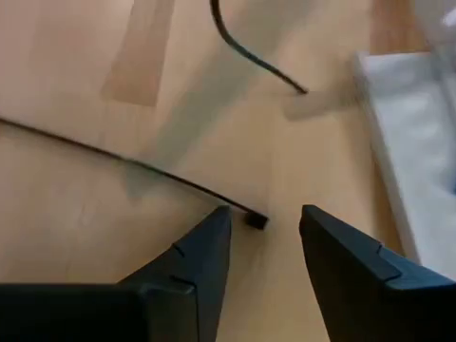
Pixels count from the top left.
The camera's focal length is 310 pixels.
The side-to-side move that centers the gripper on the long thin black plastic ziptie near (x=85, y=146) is 6.9 cm left.
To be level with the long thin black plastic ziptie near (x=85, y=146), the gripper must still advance 0.8 cm.
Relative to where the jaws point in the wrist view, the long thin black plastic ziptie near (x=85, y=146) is 2.4 cm up.
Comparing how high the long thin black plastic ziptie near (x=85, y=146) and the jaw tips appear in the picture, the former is higher.
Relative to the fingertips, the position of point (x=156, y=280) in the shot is lower.
